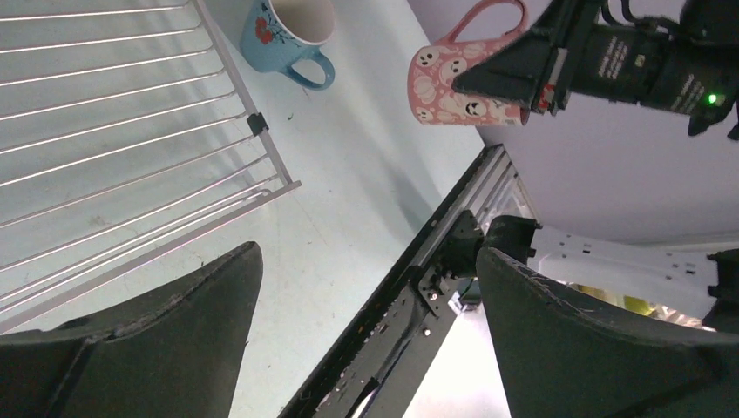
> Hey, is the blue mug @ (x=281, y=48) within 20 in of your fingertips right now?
yes
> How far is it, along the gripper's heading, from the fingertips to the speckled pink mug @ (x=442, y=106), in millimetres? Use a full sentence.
Depth-wise, along the approach, the speckled pink mug @ (x=442, y=106) lies in front of the fingers by 250 mm.
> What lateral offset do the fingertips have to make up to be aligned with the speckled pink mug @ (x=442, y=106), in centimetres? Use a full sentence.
Relative to the jaws, the side-to-side position of the speckled pink mug @ (x=442, y=106) is 8 cm to the right.
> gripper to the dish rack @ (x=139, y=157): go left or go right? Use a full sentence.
With respect to the fingers, the dish rack @ (x=139, y=157) is located on the left.
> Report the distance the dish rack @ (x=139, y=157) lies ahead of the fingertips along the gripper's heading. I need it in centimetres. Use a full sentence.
For the fingertips to be even with the dish rack @ (x=139, y=157), the arm must advance 19 cm.
